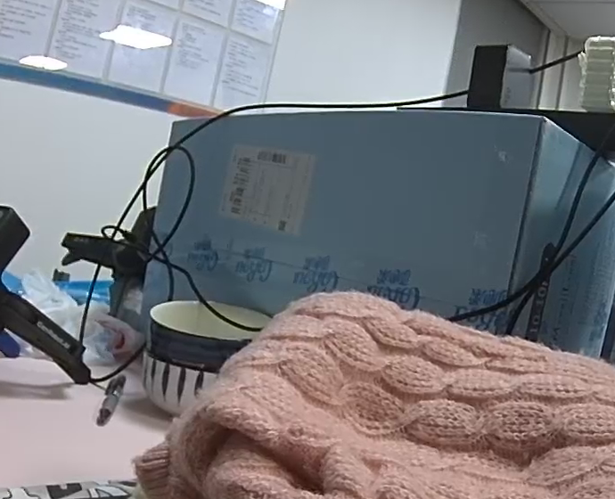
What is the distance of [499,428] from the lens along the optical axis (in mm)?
236

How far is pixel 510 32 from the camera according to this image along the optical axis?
12.043 feet

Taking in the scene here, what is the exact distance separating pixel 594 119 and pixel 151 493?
15.62 inches

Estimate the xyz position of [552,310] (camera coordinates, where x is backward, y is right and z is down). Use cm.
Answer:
(-44.8, 17.2, 3.9)

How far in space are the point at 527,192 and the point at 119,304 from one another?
1.748 feet

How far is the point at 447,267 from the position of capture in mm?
456

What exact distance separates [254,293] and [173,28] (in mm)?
1869

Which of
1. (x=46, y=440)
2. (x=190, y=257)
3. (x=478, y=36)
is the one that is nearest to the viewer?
(x=46, y=440)

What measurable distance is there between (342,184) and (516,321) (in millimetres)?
190

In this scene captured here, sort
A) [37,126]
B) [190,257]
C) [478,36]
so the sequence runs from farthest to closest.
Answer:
1. [478,36]
2. [37,126]
3. [190,257]

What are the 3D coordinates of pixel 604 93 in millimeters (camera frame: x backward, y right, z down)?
(-455, 216, -125)

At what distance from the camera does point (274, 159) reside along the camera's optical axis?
61.4 cm

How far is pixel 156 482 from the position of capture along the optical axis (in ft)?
0.747

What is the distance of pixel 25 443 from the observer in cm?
40.5

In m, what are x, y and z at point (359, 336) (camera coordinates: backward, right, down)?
(-0.264, 0.021, 0.035)

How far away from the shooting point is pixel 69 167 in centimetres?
203.7

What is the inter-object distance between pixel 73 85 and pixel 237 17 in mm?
706

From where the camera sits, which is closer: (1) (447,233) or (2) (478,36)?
(1) (447,233)

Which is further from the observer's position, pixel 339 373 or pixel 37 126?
pixel 37 126

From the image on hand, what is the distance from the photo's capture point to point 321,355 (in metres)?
0.249

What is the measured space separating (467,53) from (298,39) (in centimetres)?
118.3

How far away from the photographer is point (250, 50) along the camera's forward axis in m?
2.471

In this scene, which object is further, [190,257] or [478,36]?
[478,36]
